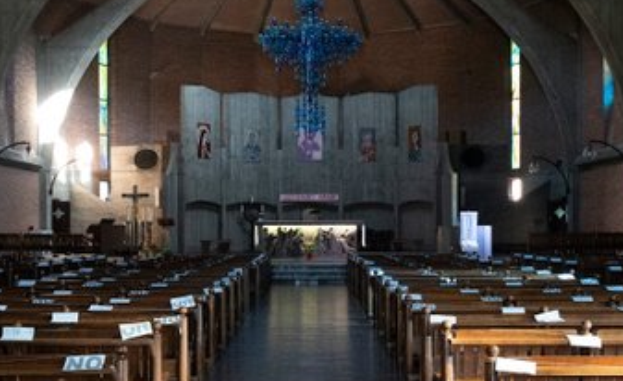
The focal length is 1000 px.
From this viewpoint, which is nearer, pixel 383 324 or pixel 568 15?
pixel 383 324

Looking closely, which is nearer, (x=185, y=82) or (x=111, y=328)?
(x=111, y=328)

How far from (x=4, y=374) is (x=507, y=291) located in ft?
19.0

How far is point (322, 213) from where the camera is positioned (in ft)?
105

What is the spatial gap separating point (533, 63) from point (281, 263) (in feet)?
30.9

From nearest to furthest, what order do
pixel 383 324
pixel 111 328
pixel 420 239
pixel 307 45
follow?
pixel 111 328 → pixel 383 324 → pixel 307 45 → pixel 420 239

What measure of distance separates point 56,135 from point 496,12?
1294cm

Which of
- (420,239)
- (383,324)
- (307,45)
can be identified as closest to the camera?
(383,324)

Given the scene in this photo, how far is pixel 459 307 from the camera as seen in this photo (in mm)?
7591

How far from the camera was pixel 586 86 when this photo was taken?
27.6 meters

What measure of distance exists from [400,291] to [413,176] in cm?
2225

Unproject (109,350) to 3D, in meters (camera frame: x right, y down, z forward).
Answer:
(-1.14, 0.90, 5.68)

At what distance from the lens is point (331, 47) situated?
2540cm

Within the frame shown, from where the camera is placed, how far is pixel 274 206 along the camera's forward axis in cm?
3180

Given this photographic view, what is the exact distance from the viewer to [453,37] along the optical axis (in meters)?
33.1

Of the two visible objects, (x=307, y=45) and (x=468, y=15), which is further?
(x=468, y=15)

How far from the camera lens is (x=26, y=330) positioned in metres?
5.84

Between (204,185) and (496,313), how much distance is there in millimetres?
24822

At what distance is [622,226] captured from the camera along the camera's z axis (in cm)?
2422

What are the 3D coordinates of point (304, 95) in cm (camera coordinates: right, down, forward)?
(-21, -272, 2859)

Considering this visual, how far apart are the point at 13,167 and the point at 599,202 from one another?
15.0 metres

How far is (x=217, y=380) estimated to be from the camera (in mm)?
9304

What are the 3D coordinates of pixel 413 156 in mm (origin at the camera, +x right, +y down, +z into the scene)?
(3221, -1087, 31804)
